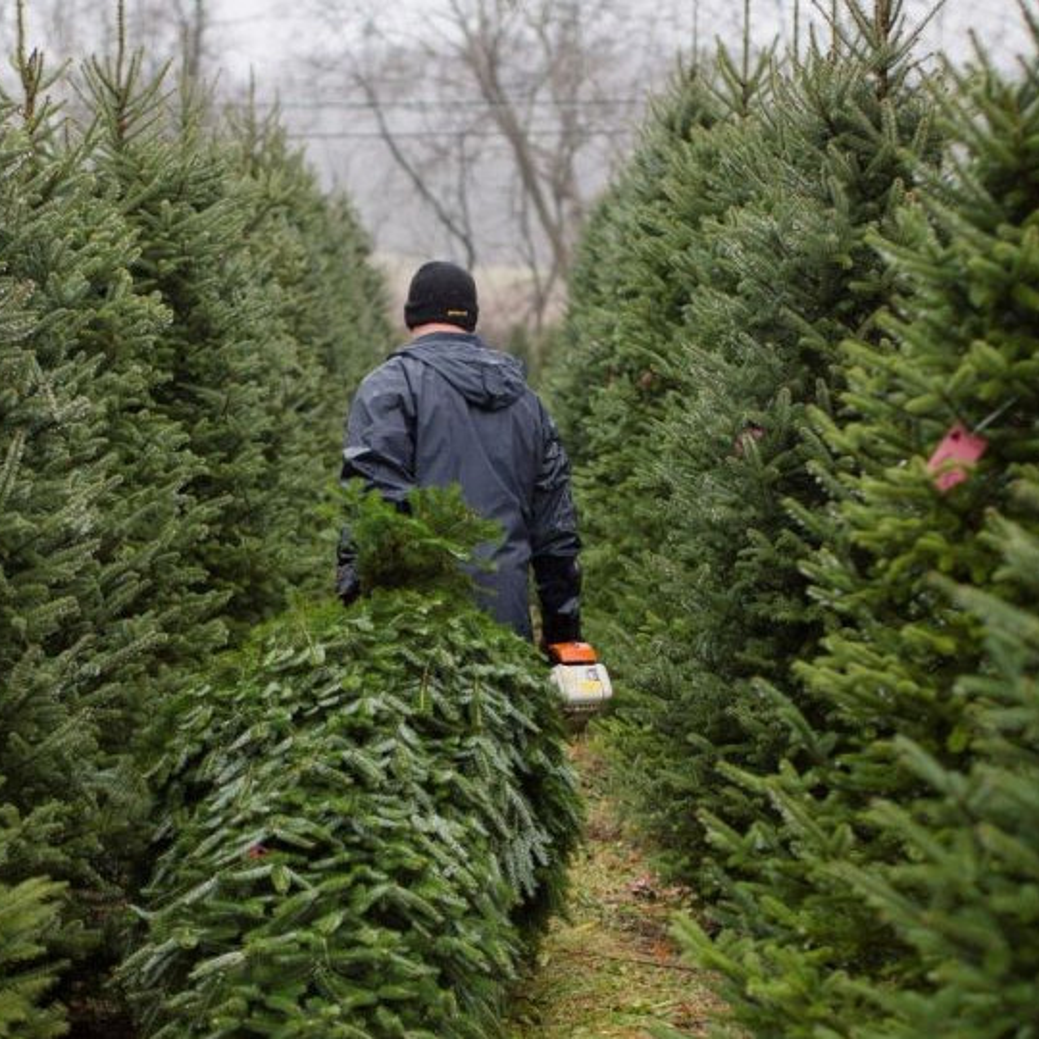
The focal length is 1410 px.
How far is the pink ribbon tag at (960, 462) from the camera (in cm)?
322.9
